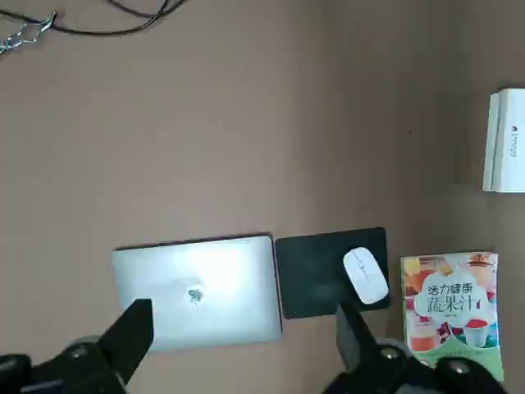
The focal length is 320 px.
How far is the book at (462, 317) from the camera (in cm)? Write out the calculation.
Actual size: about 17.7 cm
Edge pixels: (404, 321), (497, 316)
Apparent size = sqrt((497 - 404)^2 + (321 - 316)^2) = 93 px
Distance from the camera = focal length * actual size / apparent size = 320 * 17.7 / 93 = 60.9 cm
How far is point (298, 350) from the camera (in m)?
0.632
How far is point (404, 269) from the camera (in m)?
0.598
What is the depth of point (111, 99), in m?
0.566
